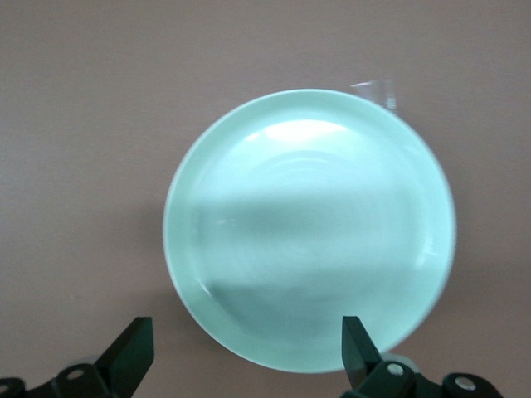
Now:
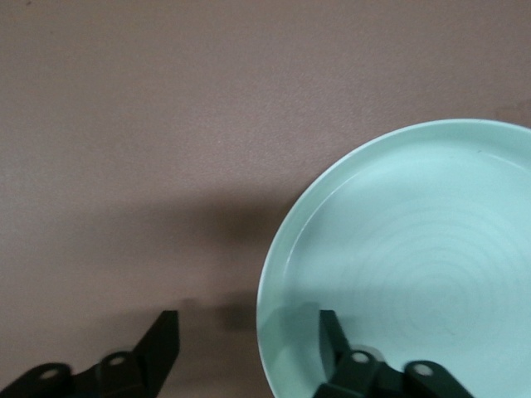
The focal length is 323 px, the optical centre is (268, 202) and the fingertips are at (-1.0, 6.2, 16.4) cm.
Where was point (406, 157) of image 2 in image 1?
[274, 119]
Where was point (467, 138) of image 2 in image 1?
[314, 103]
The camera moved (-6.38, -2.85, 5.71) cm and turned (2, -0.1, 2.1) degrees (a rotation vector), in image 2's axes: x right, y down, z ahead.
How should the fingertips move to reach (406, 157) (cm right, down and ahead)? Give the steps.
Same point in image 1: (274, 119)
Lens distortion: small
Corrected for the turn = (274, 119) rotated by (-2, 0.1, -2.1) degrees = (272, 131)
Parallax in x = 272 - 406 = -134 px
Pixels from centre = 272 - 268 = 4 px
Depth = (focal length * move right - pixels from centre * move ahead) / parallax = (323 * (-6.38) - 4 * 5.71) / (-134) = (-2060.74 - 22.84) / (-134) = -2083.58 / (-134) = 15.5 cm
Right of the camera = (x - centre x) * depth / focal length = (406 - 268) * 15.5 / 323 = 6.6 cm
Down from the camera = (y - centre y) * depth / focal length = (157 - 202) * 15.5 / 323 = -2.2 cm
Offset = (right, down, depth) - fingertips = (6.6, -2.2, 15.5) - (-1.0, 6.2, 16.4) = (7.6, -8.4, -0.9) cm
Between the fingers? no
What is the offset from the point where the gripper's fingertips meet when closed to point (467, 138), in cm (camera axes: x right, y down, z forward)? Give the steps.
Same point in image 1: (314, 103)
Lens distortion: small
Corrected for the turn = (314, 103) rotated by (-2, 0.1, -2.1) degrees = (311, 114)
Parallax in x = 311 - 467 = -156 px
Pixels from centre = 311 - 268 = 43 px
Depth = (focal length * move right - pixels from centre * move ahead) / parallax = (323 * (-6.38) - 43 * 5.71) / (-156) = (-2060.74 - 245.53) / (-156) = -2306.27 / (-156) = 14.8 cm
Right of the camera: about 9.3 cm
Down from the camera: about -3.0 cm
Offset = (right, down, depth) - fingertips = (9.3, -3.0, 14.8) - (-1.0, 6.2, 16.4) = (10.3, -9.2, -1.6) cm
Between the fingers? no
